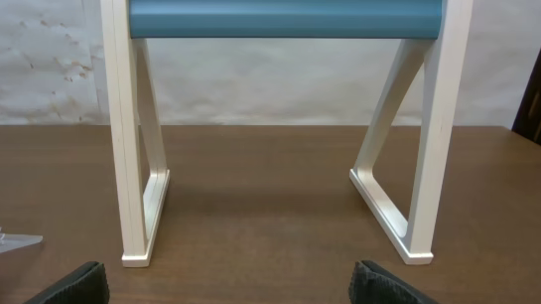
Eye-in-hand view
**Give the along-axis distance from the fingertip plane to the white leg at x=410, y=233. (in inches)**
About 7.2 inches.

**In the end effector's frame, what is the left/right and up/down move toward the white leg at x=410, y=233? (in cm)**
17.6 centimetres to the right; 13.4 centimetres down.

